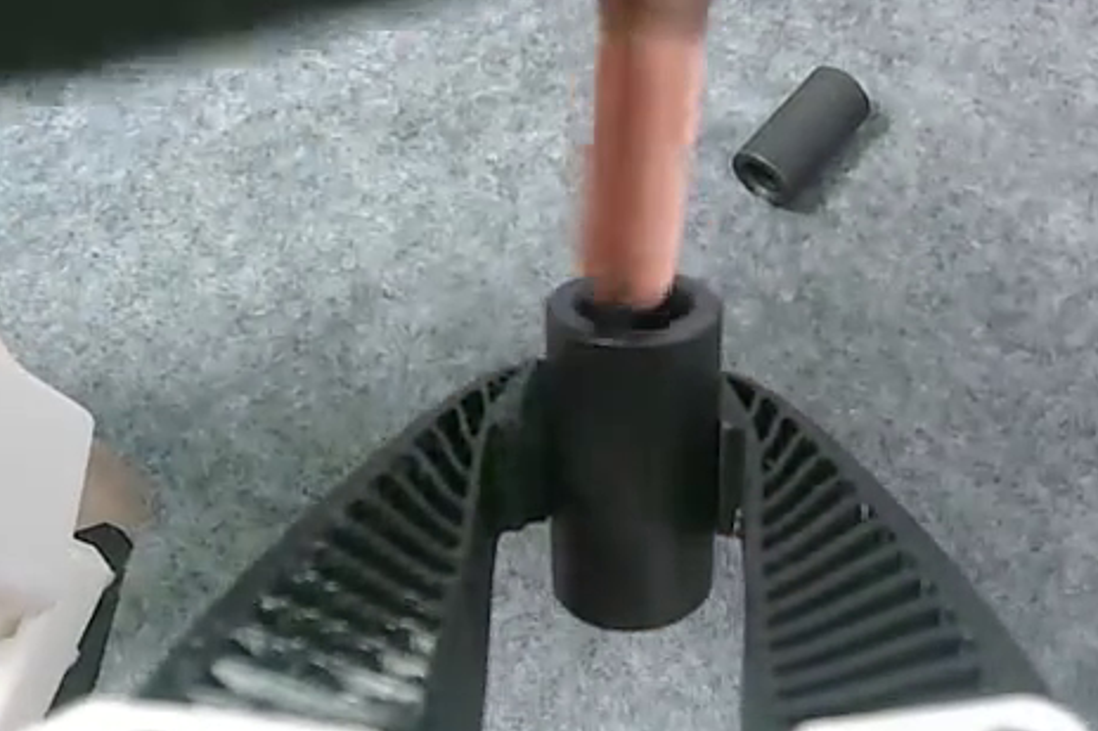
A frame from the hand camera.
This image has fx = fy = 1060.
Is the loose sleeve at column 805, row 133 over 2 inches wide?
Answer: No
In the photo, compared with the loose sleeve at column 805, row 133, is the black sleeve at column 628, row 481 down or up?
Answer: Down
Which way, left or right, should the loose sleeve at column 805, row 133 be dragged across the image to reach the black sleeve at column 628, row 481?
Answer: Left
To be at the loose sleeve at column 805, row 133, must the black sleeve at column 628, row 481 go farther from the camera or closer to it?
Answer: Farther
